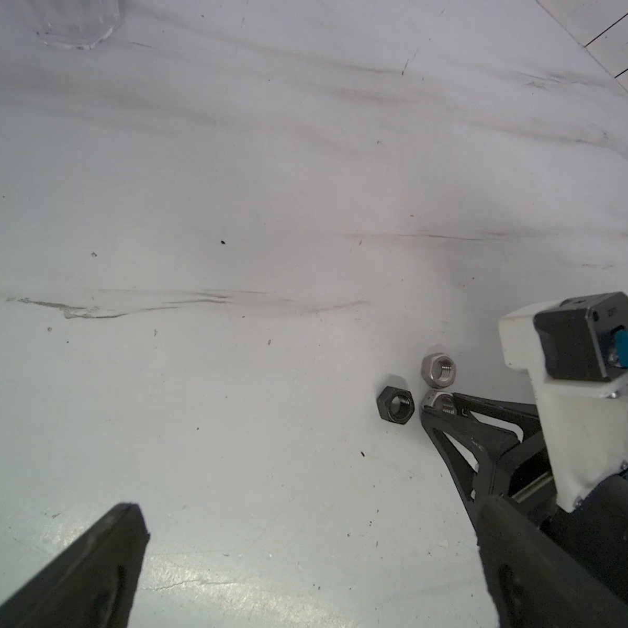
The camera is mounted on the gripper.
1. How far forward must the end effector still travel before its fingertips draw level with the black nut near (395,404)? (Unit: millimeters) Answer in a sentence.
That'd be 145 mm.
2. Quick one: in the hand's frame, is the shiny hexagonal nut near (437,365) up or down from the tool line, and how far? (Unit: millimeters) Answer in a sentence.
Go 70 mm down.
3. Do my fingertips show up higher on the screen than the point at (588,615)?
Yep.
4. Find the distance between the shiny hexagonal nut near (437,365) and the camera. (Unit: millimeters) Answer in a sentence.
It's about 277 mm away.
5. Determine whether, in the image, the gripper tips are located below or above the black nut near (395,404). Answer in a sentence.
The gripper tips appear below the black nut near (395,404) in the image.
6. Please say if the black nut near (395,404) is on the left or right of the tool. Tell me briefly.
Easy: right.
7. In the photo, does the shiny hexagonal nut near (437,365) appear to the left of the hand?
Nope
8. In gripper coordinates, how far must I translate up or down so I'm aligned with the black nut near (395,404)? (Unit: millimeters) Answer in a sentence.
It's 87 mm down in the gripper's frame.
